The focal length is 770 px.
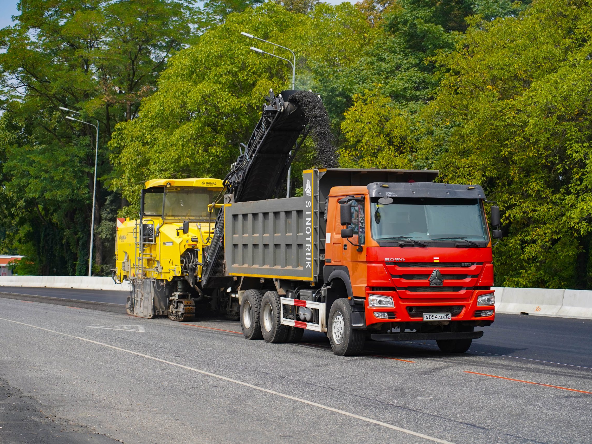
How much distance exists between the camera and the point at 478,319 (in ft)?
41.4

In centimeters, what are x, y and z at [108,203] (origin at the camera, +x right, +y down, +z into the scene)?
(-1426, -143, 5878)

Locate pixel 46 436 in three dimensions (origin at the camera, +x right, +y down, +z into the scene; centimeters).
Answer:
(-241, 207, 748)

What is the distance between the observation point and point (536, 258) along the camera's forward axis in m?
29.8

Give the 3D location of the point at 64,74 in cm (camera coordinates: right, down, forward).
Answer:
(-1571, -1004, 5243)

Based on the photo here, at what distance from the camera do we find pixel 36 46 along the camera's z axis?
54759mm

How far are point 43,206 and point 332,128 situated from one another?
37705 millimetres

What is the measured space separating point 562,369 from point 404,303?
256 cm

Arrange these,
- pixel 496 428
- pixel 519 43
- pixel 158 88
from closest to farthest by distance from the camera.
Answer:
pixel 496 428 < pixel 519 43 < pixel 158 88

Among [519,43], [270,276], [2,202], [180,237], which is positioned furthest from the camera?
[2,202]

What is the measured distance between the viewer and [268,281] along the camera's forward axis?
1598cm

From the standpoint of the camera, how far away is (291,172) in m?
39.4

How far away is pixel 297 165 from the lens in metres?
40.3

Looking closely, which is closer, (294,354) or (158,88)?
(294,354)

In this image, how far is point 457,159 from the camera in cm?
2978

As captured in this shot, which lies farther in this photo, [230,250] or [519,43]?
[519,43]

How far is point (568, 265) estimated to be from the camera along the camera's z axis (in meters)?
33.7

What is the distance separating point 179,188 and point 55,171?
3540cm

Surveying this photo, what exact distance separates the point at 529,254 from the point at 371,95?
437 inches

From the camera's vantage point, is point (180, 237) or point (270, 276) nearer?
point (270, 276)

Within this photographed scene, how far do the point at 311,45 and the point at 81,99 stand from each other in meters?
22.8

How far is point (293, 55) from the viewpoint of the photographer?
113 ft

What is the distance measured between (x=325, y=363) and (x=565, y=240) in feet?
65.9
